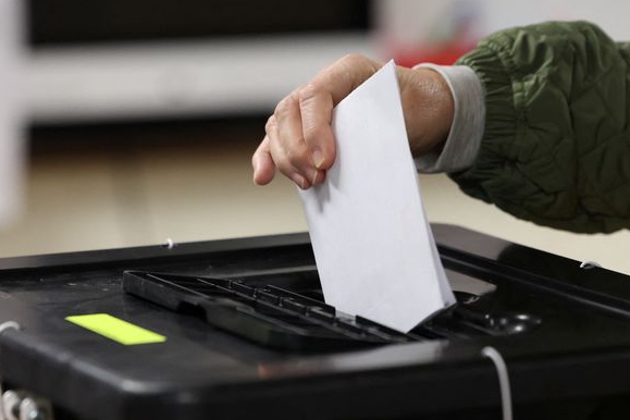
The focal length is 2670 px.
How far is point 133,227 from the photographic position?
4849 millimetres

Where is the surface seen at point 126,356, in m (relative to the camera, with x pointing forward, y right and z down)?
(1.17, -0.08, 0.06)

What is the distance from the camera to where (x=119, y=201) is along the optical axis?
16.7 ft

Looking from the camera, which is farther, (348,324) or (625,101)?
(625,101)

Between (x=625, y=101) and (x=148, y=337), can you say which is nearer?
(x=148, y=337)

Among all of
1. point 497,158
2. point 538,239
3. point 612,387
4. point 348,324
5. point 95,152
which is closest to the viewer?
point 612,387

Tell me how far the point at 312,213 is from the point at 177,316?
0.21m

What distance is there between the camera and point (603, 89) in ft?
6.33

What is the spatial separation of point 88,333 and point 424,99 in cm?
56

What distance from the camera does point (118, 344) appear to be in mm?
1223

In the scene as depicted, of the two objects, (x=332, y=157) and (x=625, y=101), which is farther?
(x=625, y=101)

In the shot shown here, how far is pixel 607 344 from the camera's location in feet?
4.02

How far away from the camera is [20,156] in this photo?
17.1 feet

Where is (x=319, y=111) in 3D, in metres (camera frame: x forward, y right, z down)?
(1.58, 0.00, -0.06)

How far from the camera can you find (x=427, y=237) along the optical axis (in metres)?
1.39

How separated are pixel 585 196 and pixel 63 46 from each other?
369 cm

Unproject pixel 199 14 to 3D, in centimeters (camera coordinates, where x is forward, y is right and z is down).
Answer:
(577, -25, -42)

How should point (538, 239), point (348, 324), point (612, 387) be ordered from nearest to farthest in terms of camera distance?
point (612, 387) < point (348, 324) < point (538, 239)

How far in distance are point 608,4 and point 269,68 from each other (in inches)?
43.2

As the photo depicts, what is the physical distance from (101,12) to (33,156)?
1.20ft

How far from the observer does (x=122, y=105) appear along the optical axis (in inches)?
222

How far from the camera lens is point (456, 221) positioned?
15.7ft

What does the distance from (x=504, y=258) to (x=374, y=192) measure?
0.93 feet
